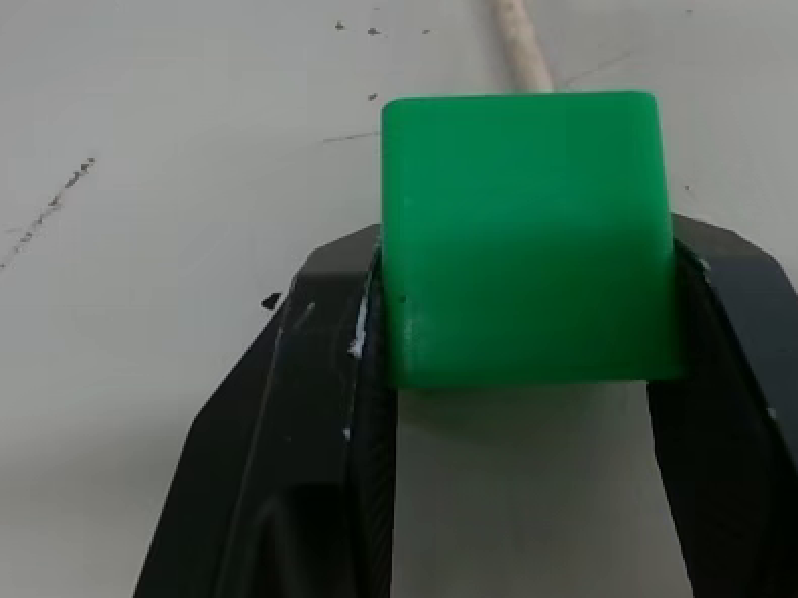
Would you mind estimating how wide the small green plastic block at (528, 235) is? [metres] 0.029 m
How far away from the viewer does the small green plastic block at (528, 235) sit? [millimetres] 78 mm
